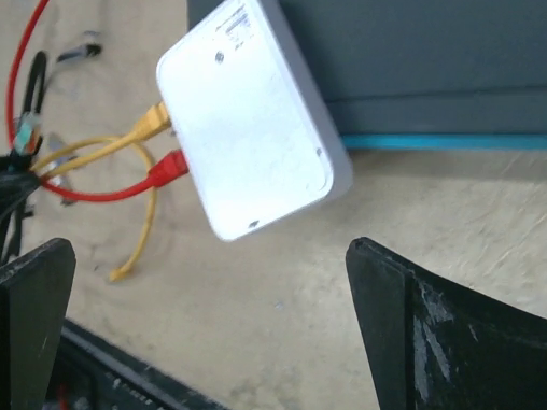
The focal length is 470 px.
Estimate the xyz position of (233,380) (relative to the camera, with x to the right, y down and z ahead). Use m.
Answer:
(-0.031, 0.132, 0.351)

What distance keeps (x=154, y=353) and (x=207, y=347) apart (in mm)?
76

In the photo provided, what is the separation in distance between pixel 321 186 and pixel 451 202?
0.077 meters

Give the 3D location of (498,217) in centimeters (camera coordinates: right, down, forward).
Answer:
(10.0, 0.6, 22.5)

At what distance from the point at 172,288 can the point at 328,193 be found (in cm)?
22.5

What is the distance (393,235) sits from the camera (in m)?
0.257

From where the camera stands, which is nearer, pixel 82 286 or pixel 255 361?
pixel 255 361

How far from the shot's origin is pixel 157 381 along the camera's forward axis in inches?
16.23

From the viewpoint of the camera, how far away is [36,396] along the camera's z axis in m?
0.112

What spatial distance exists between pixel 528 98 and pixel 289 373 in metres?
0.222

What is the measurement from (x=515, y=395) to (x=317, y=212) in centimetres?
21.3

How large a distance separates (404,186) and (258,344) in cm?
15.4

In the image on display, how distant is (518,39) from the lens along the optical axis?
17.1 centimetres

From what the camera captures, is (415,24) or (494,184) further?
(494,184)

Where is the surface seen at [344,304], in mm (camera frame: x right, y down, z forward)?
(40, 58, 282)

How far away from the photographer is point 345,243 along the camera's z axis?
0.275 m

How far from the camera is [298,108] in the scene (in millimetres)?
199

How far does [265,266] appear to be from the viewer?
315 millimetres

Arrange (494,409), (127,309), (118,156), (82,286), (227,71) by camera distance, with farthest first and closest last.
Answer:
(82,286), (127,309), (118,156), (227,71), (494,409)

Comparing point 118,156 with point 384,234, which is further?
point 118,156

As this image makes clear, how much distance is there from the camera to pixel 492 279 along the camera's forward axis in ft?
0.755

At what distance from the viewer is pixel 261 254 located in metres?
0.316

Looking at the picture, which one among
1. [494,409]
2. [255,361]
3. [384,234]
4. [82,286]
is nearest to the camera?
[494,409]
